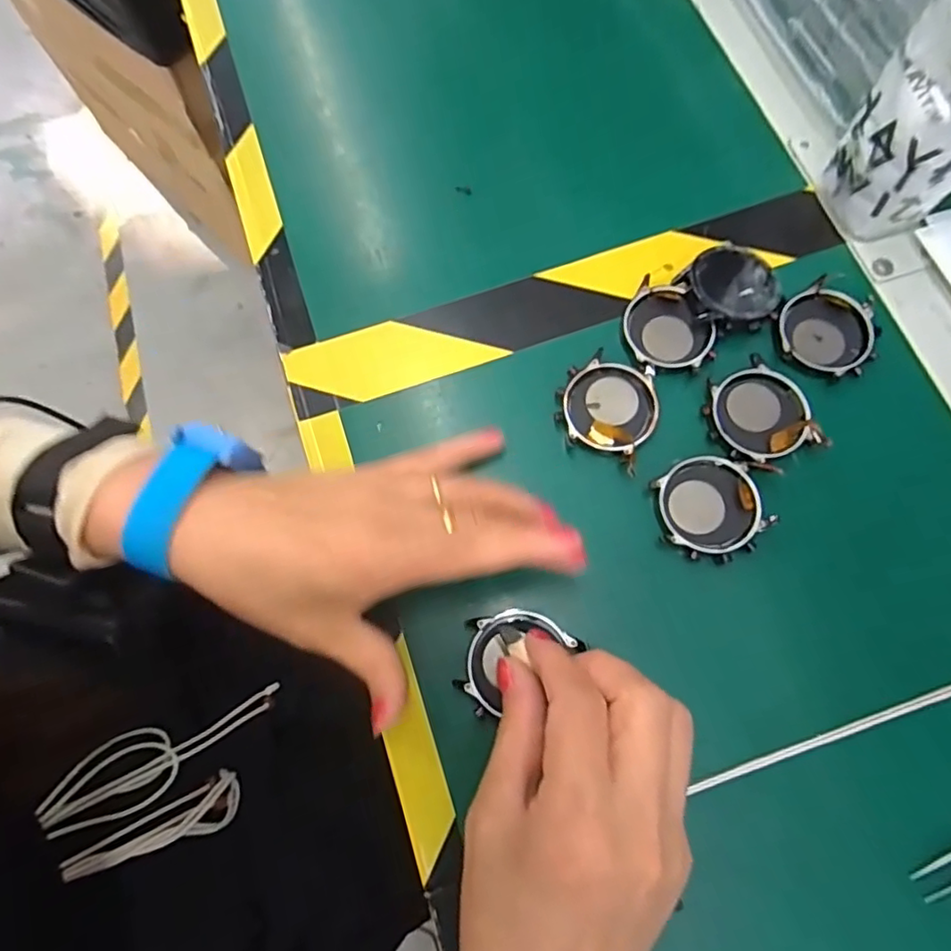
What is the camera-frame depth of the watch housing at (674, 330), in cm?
29.7
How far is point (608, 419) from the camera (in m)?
0.28
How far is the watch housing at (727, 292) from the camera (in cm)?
29.8
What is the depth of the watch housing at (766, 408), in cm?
28.2
